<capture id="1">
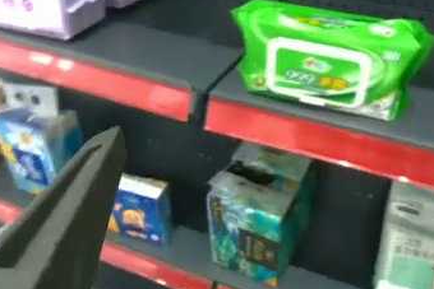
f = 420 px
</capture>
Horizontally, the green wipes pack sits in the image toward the right.
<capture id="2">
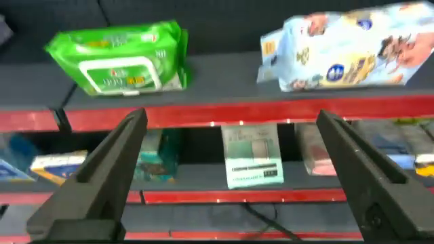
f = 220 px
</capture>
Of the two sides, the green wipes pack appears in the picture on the left.
